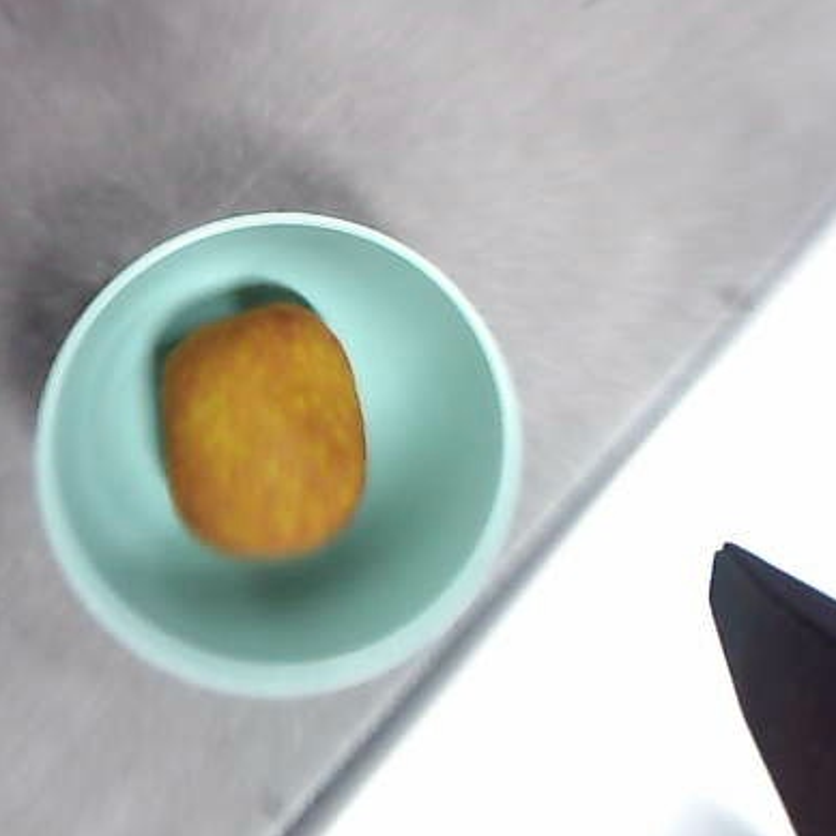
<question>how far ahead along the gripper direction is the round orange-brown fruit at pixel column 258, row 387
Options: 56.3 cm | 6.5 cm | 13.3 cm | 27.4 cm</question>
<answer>13.3 cm</answer>
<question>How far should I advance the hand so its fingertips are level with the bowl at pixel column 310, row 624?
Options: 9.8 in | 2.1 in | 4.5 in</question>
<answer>4.5 in</answer>
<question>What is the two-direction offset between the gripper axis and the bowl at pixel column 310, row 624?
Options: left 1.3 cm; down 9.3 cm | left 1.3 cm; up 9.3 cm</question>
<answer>left 1.3 cm; down 9.3 cm</answer>
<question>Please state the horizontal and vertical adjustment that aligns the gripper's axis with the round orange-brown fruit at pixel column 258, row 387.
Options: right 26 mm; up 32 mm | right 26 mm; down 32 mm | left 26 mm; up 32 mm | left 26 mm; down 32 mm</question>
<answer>left 26 mm; down 32 mm</answer>
